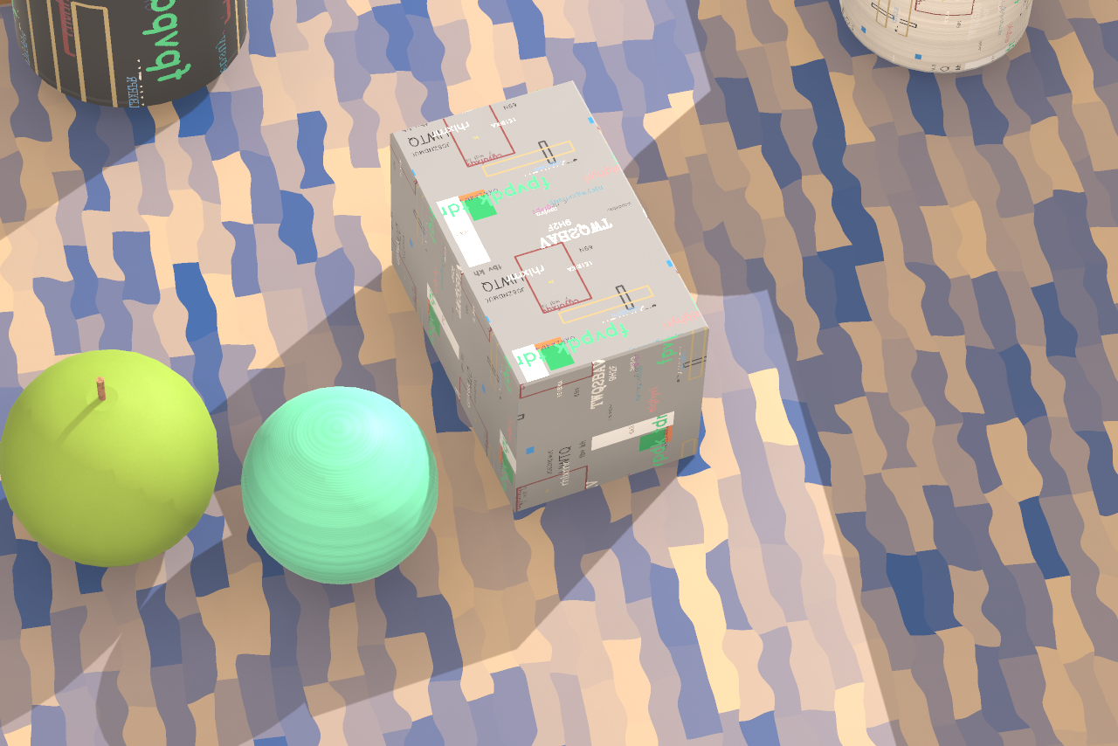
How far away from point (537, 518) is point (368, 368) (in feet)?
0.29

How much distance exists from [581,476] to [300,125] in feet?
0.65

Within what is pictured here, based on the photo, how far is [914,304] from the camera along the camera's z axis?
1.34m

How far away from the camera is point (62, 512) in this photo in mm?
1213

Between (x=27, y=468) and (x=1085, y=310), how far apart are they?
391 millimetres

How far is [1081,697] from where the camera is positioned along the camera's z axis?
123.7 centimetres

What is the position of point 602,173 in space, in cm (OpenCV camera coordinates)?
(1.5, -6.9, 127.4)

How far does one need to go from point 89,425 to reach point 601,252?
0.18 m

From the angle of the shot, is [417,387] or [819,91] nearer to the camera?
[417,387]

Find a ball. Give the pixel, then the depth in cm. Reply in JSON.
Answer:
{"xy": [340, 485], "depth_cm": 120.7}

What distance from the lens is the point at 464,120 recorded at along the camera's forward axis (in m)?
1.29

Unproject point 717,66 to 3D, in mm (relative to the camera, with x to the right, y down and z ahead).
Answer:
(61, -117, 1404)

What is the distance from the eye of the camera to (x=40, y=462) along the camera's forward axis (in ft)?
3.98

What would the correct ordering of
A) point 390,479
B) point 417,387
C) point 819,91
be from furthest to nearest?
point 819,91
point 417,387
point 390,479

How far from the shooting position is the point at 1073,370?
51.98 inches

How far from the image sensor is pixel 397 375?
1.31 metres

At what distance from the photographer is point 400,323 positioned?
4.346 feet

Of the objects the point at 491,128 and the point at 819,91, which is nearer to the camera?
the point at 491,128
